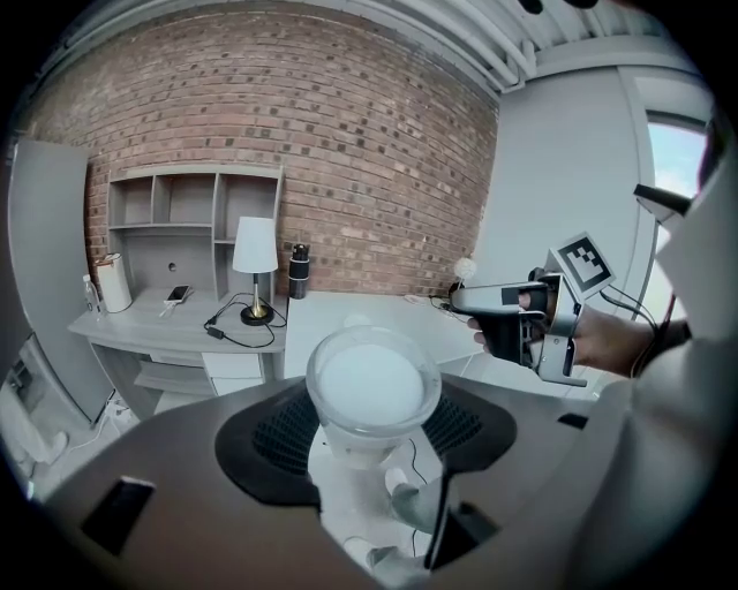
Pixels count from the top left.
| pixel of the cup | (373,387) |
